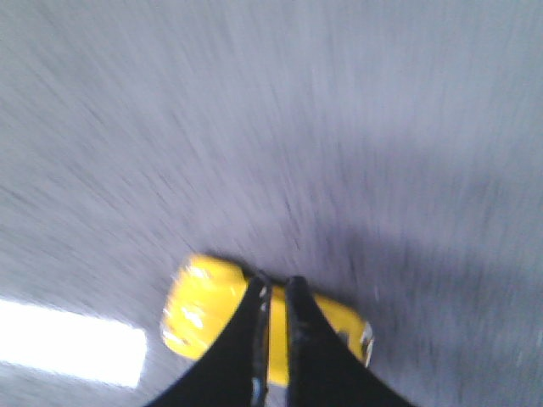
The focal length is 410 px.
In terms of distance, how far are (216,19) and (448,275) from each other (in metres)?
0.22

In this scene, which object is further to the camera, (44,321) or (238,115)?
(238,115)

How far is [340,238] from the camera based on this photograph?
261mm

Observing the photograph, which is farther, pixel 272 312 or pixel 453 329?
pixel 453 329

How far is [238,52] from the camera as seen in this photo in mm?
273

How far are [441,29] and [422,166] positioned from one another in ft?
0.33

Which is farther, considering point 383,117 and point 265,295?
point 383,117

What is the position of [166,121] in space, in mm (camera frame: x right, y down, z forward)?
(-68, -46, 260)

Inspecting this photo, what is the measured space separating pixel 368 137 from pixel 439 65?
74 millimetres

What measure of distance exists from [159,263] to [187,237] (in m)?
0.02

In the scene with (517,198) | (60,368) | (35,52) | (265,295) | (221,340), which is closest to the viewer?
(221,340)

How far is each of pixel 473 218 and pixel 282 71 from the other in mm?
158

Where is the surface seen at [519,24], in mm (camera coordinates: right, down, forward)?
(176, -123, 301)

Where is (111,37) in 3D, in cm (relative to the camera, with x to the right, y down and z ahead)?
(-10.2, -9.8, 26.2)

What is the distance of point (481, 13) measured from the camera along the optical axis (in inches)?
11.71

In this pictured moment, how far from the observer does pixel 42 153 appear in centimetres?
24.5

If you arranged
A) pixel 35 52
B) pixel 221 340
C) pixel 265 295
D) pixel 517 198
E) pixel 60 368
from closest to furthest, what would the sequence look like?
pixel 221 340
pixel 265 295
pixel 60 368
pixel 35 52
pixel 517 198

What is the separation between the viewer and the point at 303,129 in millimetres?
270

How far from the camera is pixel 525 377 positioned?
25.7 cm

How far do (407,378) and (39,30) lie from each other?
1.005 feet

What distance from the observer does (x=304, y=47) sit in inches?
10.94

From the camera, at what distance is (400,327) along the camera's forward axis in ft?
0.83

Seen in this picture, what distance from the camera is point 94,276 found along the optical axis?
23.4 centimetres
